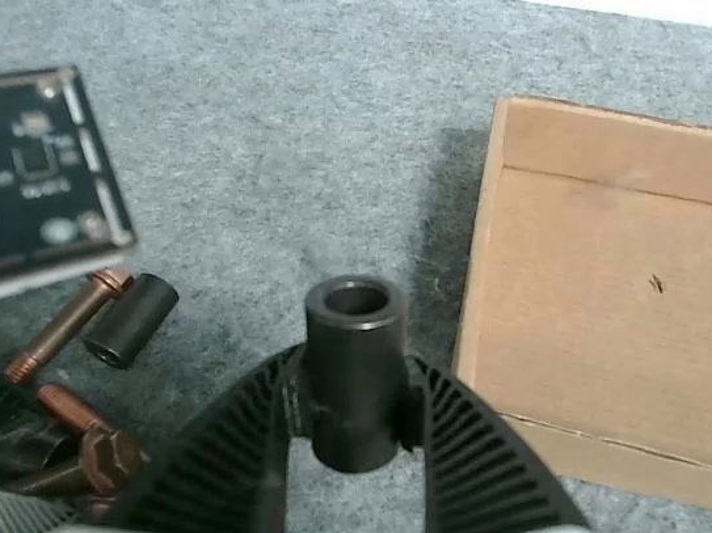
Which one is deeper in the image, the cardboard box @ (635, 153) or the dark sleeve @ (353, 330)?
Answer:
the cardboard box
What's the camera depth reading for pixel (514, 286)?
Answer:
24.4 centimeters
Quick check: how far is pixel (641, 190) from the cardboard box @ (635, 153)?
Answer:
2.3 centimeters
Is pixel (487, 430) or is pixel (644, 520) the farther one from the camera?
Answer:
pixel (644, 520)
